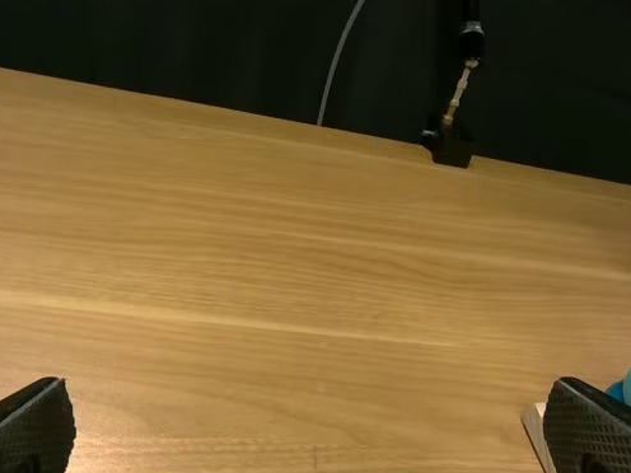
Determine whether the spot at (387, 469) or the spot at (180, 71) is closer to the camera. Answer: spot at (387, 469)
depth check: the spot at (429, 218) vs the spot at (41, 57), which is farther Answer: spot at (41, 57)
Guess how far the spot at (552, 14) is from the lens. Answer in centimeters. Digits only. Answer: 65.7
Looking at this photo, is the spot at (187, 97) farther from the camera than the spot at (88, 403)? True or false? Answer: true
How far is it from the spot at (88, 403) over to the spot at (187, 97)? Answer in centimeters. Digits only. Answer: 50.5
